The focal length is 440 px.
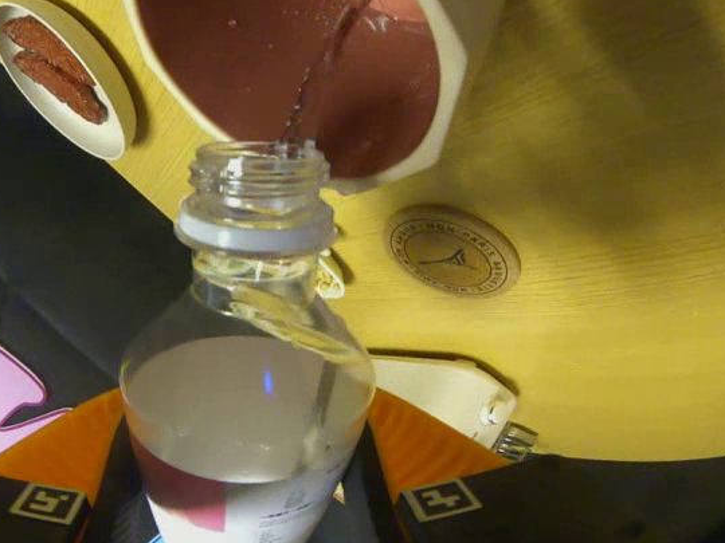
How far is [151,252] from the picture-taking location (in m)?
0.59

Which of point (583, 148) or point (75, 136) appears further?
point (75, 136)

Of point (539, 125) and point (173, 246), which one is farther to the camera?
point (173, 246)

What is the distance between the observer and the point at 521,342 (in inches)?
15.43

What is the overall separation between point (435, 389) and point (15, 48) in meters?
0.61

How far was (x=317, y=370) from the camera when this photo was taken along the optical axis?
9.7cm

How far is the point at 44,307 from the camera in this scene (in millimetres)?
499

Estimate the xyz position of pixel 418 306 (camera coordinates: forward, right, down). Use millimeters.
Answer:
(422, 55, 39)

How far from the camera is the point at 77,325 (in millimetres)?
521

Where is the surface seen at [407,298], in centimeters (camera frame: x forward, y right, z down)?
(41.9, 4.4, 3.0)

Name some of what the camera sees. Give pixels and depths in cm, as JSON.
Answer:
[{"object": "coaster", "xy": [453, 251], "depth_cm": 31.4}, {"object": "bottle", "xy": [245, 405], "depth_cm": 9.0}]

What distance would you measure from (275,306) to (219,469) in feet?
0.15

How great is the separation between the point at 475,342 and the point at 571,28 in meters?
0.35

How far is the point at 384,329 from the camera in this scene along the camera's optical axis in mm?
511

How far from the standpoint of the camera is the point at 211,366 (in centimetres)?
9.0

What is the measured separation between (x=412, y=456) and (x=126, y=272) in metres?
0.58

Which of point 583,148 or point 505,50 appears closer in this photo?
point 505,50

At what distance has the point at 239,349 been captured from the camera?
92 mm
